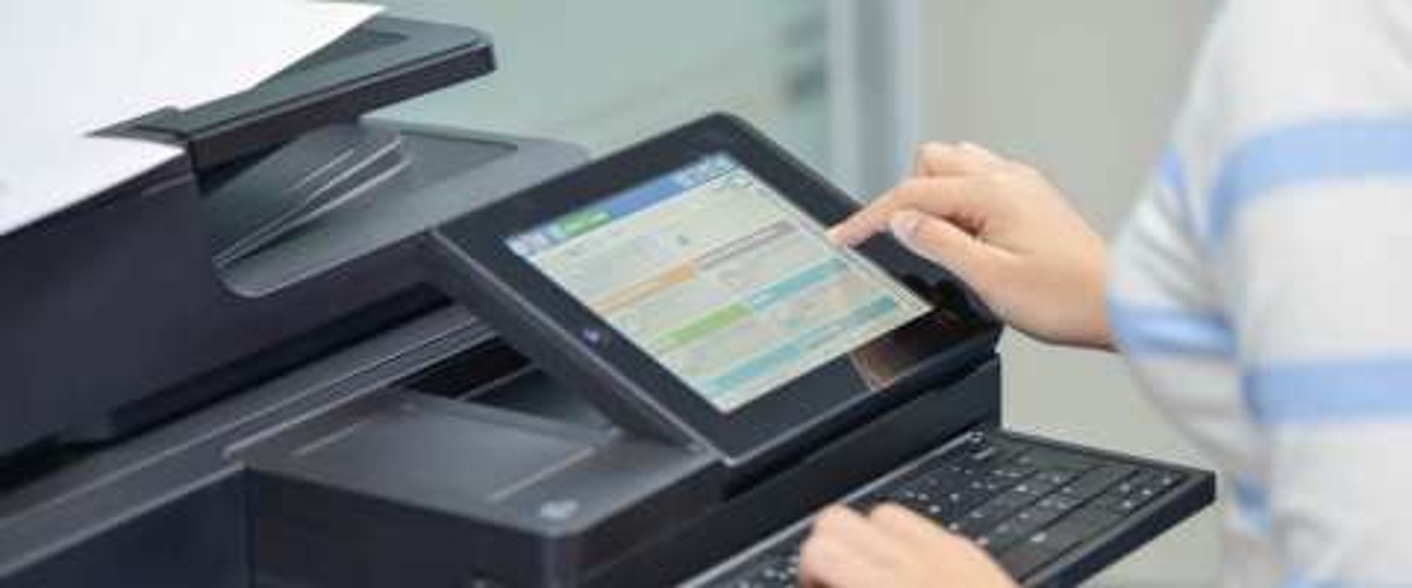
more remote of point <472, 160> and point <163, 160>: point <472, 160>
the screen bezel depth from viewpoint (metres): 1.74
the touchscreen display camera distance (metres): 1.80
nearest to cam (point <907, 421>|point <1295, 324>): point <1295, 324>
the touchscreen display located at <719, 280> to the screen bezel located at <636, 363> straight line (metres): 0.08
